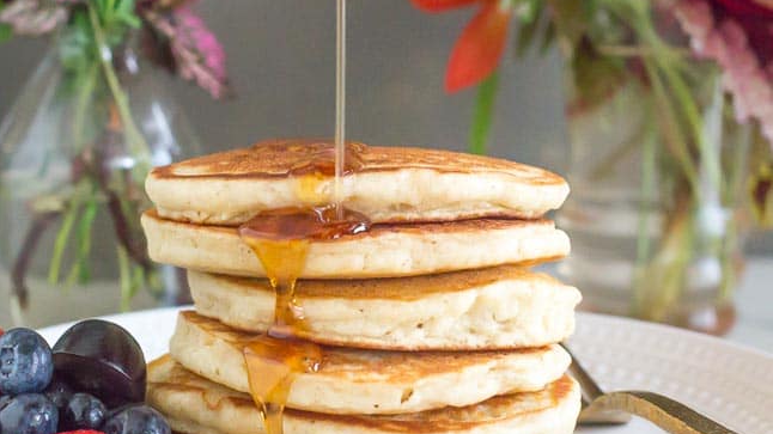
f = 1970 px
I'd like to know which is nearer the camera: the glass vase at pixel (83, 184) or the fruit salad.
The fruit salad
